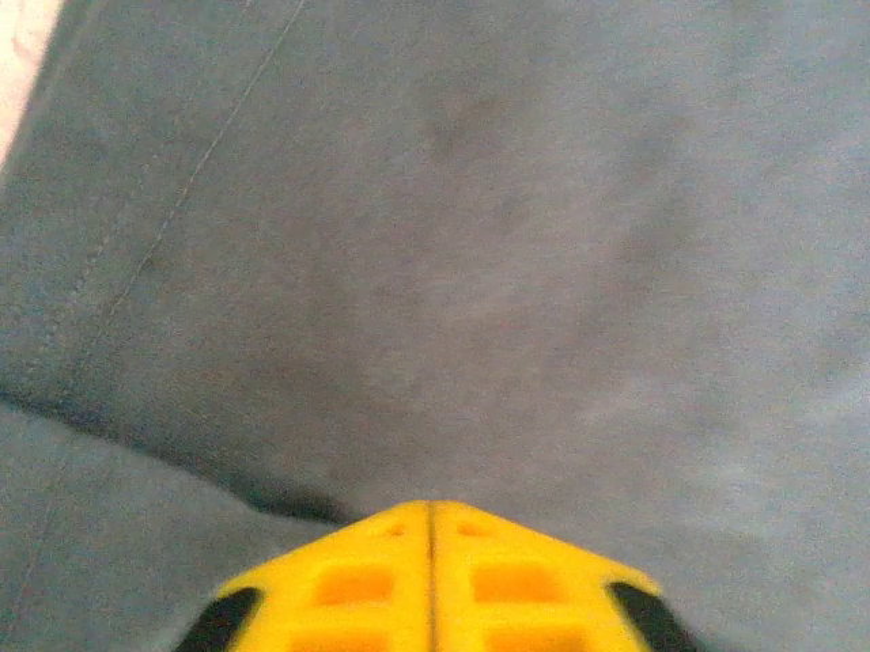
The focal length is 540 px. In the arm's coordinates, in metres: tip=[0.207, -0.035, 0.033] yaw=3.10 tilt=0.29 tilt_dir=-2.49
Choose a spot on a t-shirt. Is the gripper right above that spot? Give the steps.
T-shirt: pixel (476, 245)
Where the gripper would land: (411, 478)
Gap right in the image ≈ 0.012 m
Gap up in the image ≈ 0.048 m
Image right, in the arm's axes = (cos(yaw), sin(yaw)) = (cos(3.10), sin(3.10)) = (-0.999, 0.042)
Image up, in the arm's axes = (-sin(yaw), cos(yaw)) = (-0.042, -0.999)
Move = gap right × image right + gap up × image up = 0.012 × (-0.999, 0.042) + 0.048 × (-0.042, -0.999) = (-0.014, -0.047) m
Target = tip + move = (0.207, -0.035) + (-0.014, -0.047) = (0.193, -0.082) m
Length of the move = √((-0.014)² + (-0.047)²) = 0.049 m
Lined up (within 0.02 m)? 0.049 ≥ 0.02, so no
